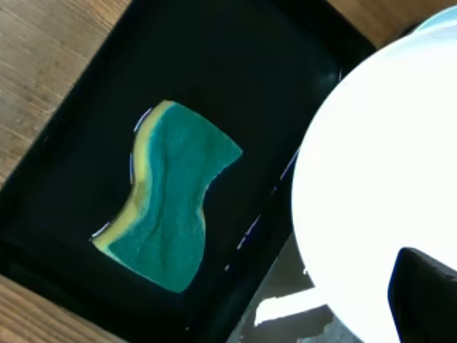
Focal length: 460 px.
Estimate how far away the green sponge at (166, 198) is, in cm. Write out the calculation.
Physical span ≈ 11.9 cm
Edges: (136, 273), (200, 115)
Apparent span = √((200 - 136)² + (273 - 115)²) = 170 px
Distance = focal length · physical span / apparent span = 460 · 11.9 / 170 = 32.2 cm
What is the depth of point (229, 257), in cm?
35.5
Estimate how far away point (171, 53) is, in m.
0.335
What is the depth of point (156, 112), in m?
0.331
